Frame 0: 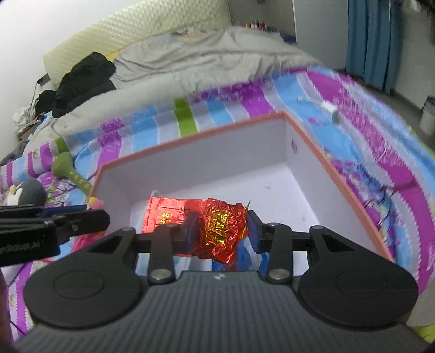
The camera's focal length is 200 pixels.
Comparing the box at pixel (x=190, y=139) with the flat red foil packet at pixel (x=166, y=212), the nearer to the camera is the flat red foil packet.
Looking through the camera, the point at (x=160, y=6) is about 124.9 centimetres away.
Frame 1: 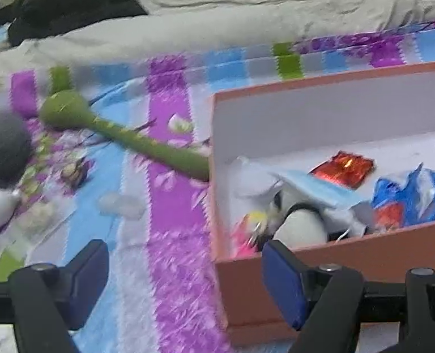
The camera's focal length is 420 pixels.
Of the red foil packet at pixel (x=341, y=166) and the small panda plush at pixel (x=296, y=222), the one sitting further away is the red foil packet.
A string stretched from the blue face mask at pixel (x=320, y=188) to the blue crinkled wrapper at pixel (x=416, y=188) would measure 10.6 centimetres.
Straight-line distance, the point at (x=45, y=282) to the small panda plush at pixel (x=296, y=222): 35.6 centimetres.
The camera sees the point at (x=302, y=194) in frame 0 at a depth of 32.5 centimetres.
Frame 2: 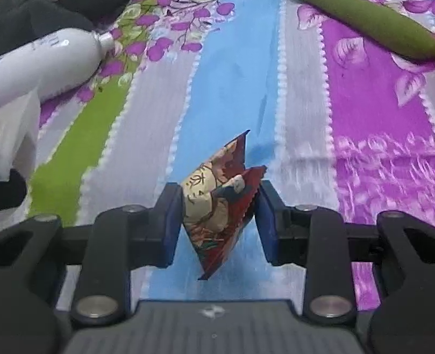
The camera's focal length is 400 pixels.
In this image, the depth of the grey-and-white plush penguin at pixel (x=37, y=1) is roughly 36.7 centimetres.
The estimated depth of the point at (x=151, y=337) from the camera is 5.5 centimetres.
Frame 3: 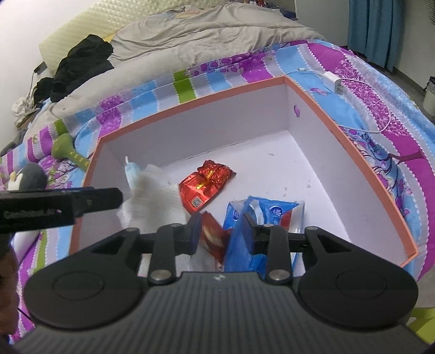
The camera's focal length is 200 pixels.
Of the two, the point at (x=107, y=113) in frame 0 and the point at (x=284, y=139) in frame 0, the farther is the point at (x=107, y=113) in frame 0.
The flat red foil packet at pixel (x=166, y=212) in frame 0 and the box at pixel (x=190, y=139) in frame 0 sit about 19.0 centimetres from each other.
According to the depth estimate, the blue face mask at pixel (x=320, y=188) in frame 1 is 42.6 centimetres from the camera.
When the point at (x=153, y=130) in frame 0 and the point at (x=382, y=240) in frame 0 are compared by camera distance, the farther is the point at (x=153, y=130) in frame 0.
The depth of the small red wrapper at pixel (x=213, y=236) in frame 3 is 21.6 centimetres.
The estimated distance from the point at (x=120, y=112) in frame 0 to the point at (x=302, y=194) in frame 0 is 56.1 centimetres.
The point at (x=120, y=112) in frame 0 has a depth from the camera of 56.7 centimetres.
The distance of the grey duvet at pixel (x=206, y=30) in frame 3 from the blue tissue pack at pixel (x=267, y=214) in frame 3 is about 80.5 centimetres.
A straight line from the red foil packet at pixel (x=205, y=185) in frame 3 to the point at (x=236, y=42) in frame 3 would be 54.0 centimetres long.
